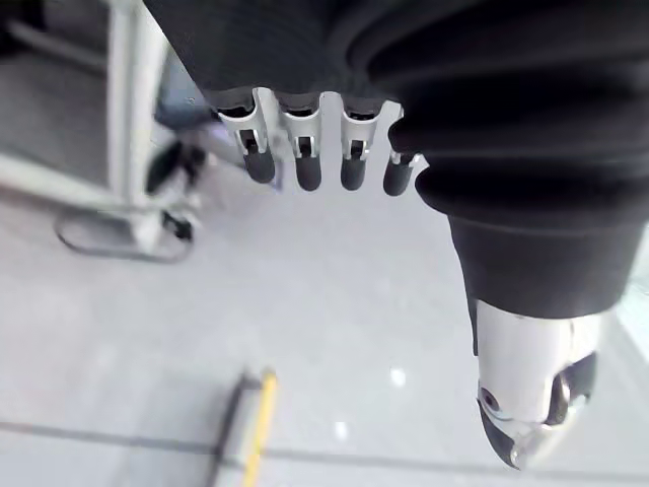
the surface at <512, 212> observed depth: 6.5 centimetres
the surface at <402, 123> camera distance: 8.4 centimetres
the surface at <404, 386> camera depth: 72.3 centimetres
the surface at <45, 270> to the surface at <437, 50> straight line: 71.7 centimetres
the surface at <45, 270> range from camera: 53.6 centimetres
depth of the surface at <146, 155>: 55.4 centimetres
